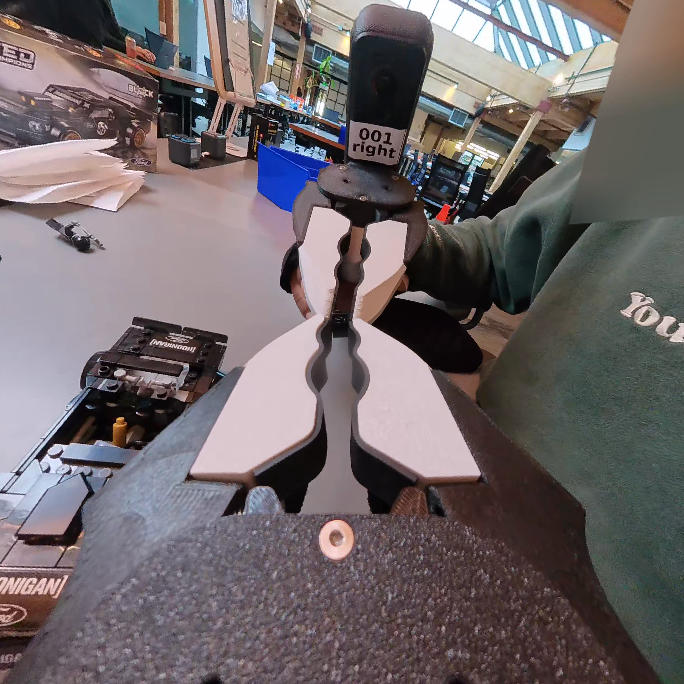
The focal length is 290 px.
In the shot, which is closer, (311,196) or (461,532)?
(461,532)

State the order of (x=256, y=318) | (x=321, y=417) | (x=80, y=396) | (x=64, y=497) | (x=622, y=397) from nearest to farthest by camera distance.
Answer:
(x=321, y=417) < (x=64, y=497) < (x=80, y=396) < (x=622, y=397) < (x=256, y=318)

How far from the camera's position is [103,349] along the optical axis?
0.212 metres

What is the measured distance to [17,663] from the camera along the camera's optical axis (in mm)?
39

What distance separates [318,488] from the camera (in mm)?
183

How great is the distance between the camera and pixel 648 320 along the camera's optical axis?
0.176 meters

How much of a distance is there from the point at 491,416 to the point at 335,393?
0.145 m

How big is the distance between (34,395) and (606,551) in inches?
13.61

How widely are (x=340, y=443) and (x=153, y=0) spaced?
21.608ft

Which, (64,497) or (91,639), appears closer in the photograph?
(91,639)

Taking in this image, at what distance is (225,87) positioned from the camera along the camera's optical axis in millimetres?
868

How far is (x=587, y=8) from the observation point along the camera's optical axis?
3259mm

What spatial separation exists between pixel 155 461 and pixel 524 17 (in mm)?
7954

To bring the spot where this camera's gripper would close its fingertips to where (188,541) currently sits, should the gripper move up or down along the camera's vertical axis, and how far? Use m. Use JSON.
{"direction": "down", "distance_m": 0.043}

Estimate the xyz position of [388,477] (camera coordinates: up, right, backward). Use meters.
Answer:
(-0.032, 0.011, -0.068)

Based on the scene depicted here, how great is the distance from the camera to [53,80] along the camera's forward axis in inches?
14.76

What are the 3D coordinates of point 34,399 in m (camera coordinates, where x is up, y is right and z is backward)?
(-0.034, -0.182, -0.170)

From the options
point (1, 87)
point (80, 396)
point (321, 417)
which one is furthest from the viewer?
point (1, 87)

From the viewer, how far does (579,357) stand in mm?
209

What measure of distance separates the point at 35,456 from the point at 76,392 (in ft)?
0.215

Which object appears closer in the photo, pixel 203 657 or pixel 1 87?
pixel 203 657

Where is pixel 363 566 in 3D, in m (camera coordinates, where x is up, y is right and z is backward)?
(-0.036, 0.003, -0.046)

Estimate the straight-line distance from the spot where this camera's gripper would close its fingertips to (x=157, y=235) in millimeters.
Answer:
346

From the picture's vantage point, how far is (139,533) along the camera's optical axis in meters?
0.053

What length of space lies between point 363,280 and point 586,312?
0.179m

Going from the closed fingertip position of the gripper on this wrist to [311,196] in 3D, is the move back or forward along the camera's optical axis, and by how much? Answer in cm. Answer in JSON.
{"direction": "forward", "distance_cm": 5.8}

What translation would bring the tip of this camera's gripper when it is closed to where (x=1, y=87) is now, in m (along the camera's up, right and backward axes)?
(0.299, -0.411, -0.205)
